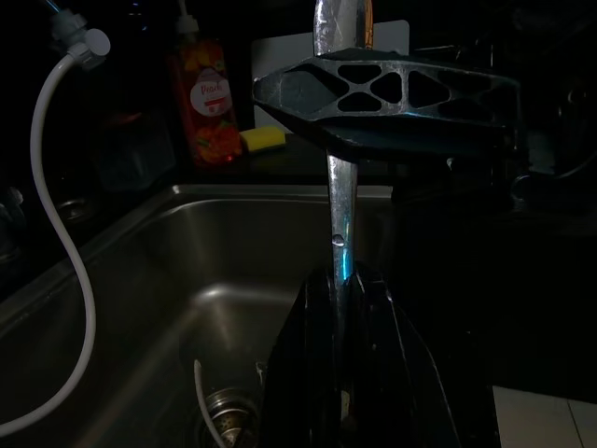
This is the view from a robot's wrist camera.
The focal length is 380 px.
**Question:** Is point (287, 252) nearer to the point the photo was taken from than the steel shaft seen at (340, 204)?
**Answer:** No.

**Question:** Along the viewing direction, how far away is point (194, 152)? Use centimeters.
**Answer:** 62.8 cm.

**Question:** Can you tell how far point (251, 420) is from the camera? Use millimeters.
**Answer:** 463 mm.

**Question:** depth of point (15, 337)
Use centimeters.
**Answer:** 37.8 cm.

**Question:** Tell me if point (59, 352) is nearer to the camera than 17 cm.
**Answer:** No.

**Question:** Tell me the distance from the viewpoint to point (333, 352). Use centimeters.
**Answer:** 7.5 cm.

